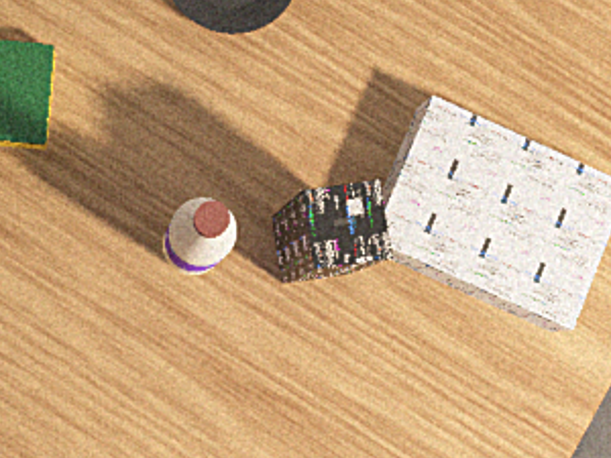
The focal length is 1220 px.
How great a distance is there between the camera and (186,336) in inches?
47.92

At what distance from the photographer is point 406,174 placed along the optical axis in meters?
1.207

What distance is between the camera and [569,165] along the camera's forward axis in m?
1.236

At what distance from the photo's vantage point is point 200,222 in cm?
100.0

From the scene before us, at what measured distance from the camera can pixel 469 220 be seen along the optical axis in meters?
1.212

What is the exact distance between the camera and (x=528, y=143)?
1.231 metres

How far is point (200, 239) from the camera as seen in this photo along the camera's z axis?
1.035 metres

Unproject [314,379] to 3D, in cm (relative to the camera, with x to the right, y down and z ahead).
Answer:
(0.9, 15.1, 123.4)

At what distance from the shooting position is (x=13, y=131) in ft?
3.859

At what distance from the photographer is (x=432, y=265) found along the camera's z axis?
1201 millimetres
